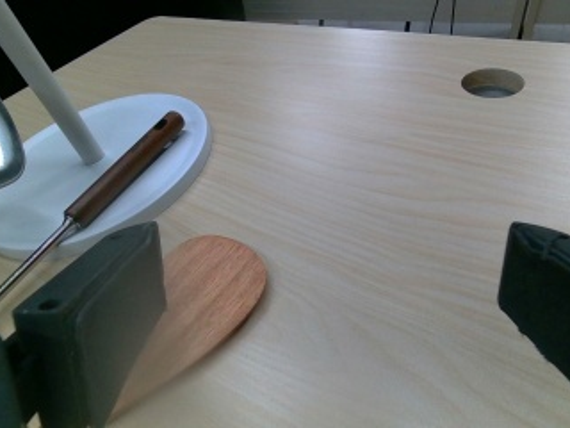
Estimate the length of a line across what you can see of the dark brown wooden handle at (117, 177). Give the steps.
True size ≈ 12.1 cm
Edge pixels: (74, 220), (180, 117)
Apparent size = √((180 − 74)² + (220 − 117)²) = 148 px
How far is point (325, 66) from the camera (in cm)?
40.5
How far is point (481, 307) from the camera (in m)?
0.196
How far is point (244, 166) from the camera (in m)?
0.312
